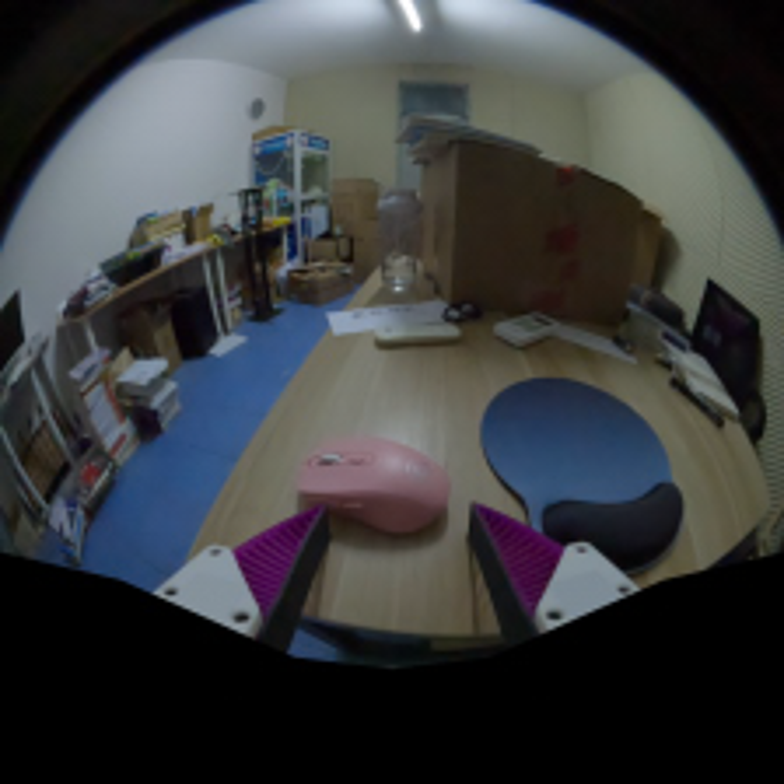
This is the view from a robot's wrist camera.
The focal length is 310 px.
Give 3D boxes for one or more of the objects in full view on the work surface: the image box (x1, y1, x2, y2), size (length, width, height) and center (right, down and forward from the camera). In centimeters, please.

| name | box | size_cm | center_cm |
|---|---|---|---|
| pink computer mouse | [298, 438, 452, 532] | [10.0, 5.4, 3.8] | [-1.3, 6.5, 20.4] |

